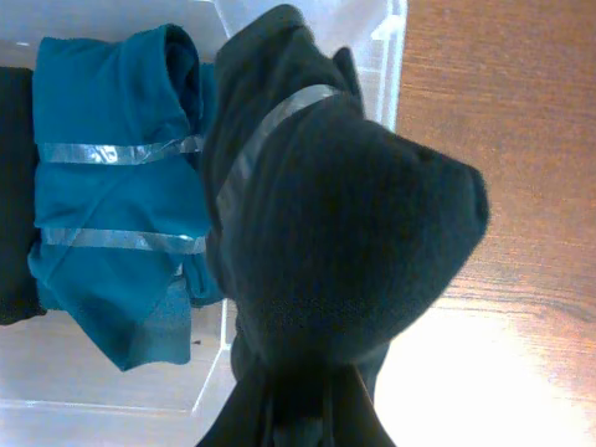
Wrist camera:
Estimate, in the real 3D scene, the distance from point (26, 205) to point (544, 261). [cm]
41.7 centimeters.
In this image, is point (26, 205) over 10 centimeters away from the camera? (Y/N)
Y.
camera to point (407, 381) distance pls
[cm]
36.2 centimeters.
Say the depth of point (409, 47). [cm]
33.3 centimeters.
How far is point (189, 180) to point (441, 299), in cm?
23.7 centimeters.
